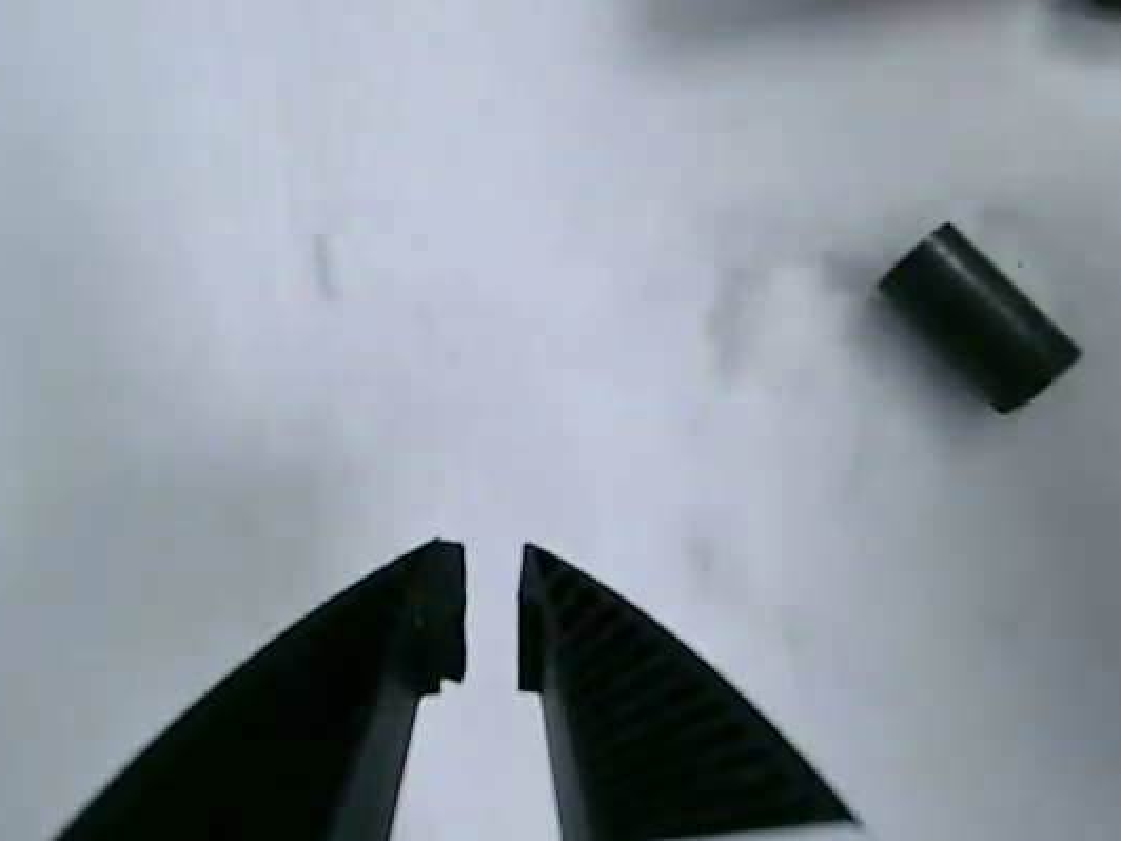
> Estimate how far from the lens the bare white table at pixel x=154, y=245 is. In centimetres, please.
In this image, the depth of the bare white table at pixel x=154, y=245 is roughly 22.8 cm.
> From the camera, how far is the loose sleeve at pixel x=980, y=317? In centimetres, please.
The distance from the camera to the loose sleeve at pixel x=980, y=317 is 17.3 cm.
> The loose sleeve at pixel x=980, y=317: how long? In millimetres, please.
The maximum extent of the loose sleeve at pixel x=980, y=317 is roughly 34 mm.
